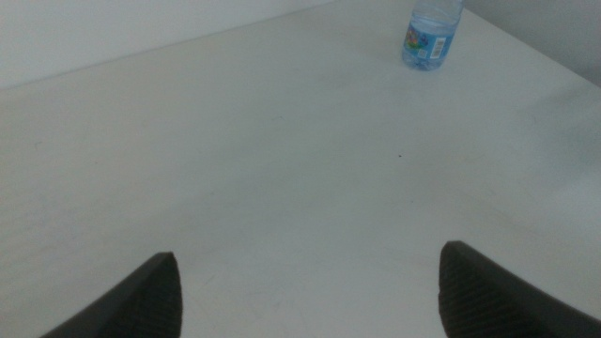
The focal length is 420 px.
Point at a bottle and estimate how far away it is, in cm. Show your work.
Location: (432, 34)
Endpoints: (407, 25), (453, 38)
Size in pixels = √((453 - 407)² + (38 - 25)²) = 48 px
True size ≈ 6.3 cm
Distance from the camera = focal length · true size / size in pixels = 420 · 6.3 / 48 = 55.1 cm
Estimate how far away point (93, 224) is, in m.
0.436
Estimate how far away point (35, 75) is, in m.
0.551
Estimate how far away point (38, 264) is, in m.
0.400
